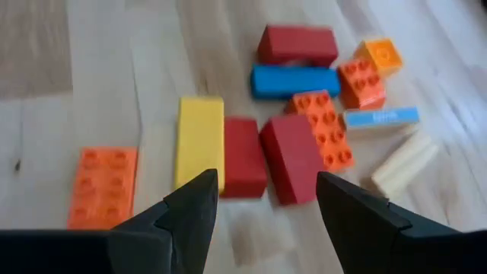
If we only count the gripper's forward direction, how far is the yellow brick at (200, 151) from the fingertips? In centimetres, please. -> 4.4 cm
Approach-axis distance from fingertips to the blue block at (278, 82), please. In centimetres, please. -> 10.8 cm
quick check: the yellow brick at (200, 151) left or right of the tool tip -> left
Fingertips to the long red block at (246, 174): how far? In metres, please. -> 0.052 m
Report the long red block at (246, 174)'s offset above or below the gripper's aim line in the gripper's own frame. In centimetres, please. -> down 2.2 cm
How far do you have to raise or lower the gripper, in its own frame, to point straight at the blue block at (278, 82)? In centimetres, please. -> up 2.8 cm
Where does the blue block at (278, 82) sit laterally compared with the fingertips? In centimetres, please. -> right 1.5 cm
